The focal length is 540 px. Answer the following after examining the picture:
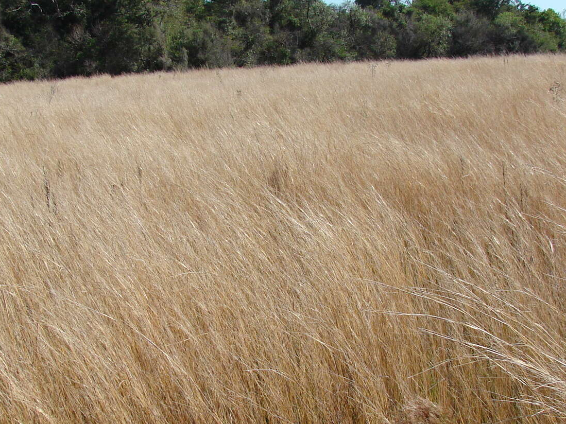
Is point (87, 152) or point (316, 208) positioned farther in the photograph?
point (87, 152)

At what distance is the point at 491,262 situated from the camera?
7.72 ft

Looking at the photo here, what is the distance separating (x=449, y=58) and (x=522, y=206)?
15288 millimetres

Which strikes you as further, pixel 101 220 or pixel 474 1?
pixel 474 1

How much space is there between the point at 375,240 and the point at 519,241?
0.66 metres

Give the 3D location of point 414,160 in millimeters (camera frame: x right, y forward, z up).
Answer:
(926, 3901, 352)

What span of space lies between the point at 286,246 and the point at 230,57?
82.6 ft

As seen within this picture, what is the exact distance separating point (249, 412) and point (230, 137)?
13.3ft

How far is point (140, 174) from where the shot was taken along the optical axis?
160 inches

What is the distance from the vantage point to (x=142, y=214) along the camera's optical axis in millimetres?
3080

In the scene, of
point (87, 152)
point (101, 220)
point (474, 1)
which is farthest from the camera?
point (474, 1)

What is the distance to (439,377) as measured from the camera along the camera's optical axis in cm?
163

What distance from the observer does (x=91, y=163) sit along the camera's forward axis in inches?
181

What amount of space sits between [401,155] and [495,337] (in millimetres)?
2663

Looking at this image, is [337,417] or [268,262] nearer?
[337,417]

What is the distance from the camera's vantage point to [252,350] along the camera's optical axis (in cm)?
172

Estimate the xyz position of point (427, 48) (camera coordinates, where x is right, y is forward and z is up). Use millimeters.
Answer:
(7891, 31000, 8860)

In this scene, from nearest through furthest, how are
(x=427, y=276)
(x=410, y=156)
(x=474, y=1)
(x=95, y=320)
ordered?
(x=95, y=320)
(x=427, y=276)
(x=410, y=156)
(x=474, y=1)

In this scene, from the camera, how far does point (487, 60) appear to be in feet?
43.7

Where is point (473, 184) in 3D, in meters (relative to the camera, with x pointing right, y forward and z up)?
(1.17, 3.38, 0.16)

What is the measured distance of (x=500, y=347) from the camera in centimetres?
161

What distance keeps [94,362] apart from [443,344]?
1.12 m

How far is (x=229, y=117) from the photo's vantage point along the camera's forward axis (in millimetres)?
6655
